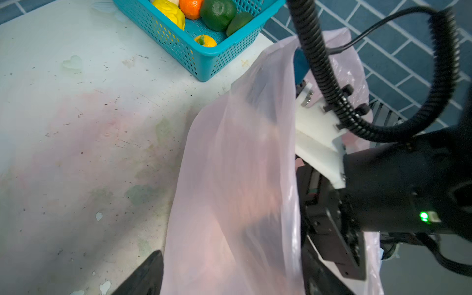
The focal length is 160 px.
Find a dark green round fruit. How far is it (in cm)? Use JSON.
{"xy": [218, 11], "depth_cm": 36.2}
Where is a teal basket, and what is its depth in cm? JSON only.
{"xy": [204, 60], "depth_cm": 29.2}
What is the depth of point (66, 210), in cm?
25.3
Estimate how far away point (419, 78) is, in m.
0.39
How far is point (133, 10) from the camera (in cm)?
32.6
